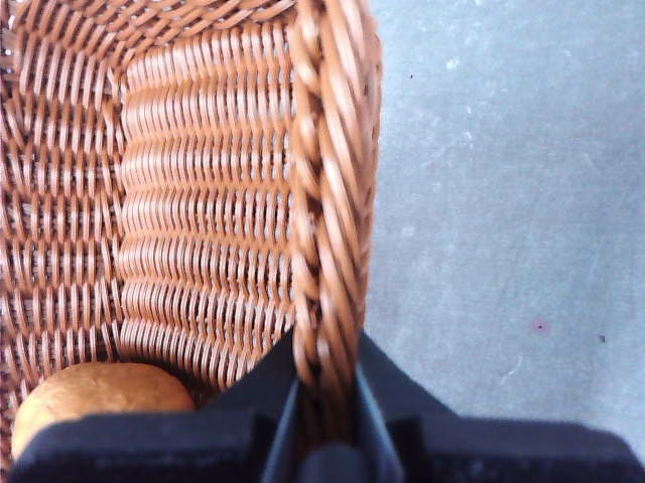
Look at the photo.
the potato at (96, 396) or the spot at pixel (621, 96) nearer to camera potato at (96, 396)
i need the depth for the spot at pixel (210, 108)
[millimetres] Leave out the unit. 186
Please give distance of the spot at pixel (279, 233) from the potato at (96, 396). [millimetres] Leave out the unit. 92
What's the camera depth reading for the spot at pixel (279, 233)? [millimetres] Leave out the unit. 166
